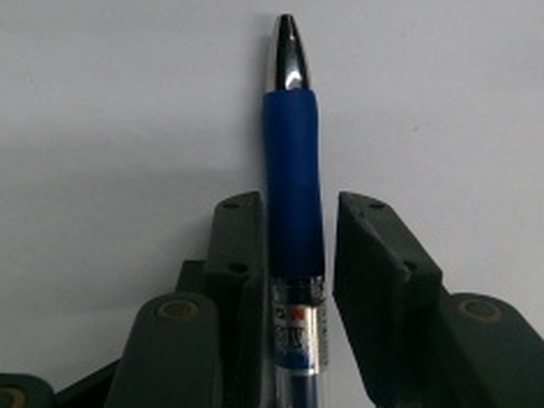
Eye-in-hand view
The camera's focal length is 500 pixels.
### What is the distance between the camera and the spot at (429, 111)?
It's about 13.0 cm away.

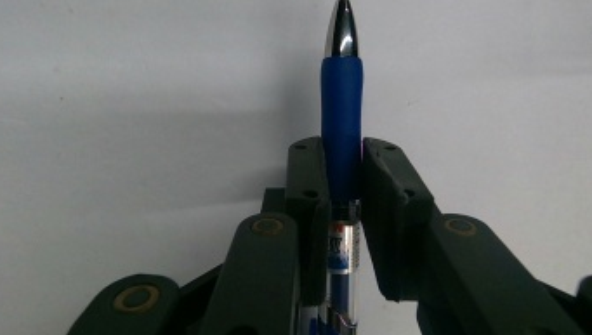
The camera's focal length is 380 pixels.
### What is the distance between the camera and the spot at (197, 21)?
It's about 11.1 cm away.

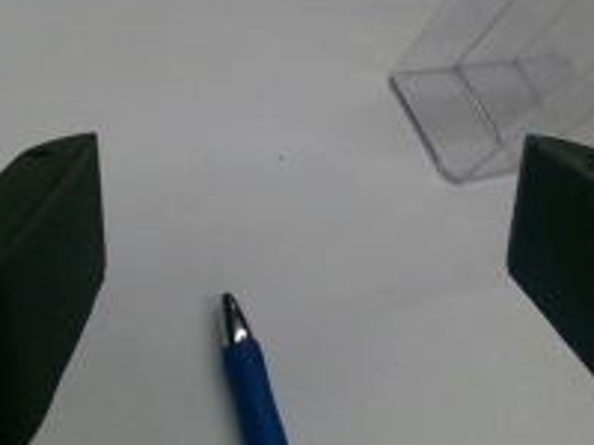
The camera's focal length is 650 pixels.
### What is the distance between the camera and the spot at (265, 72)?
It's about 25.9 cm away.

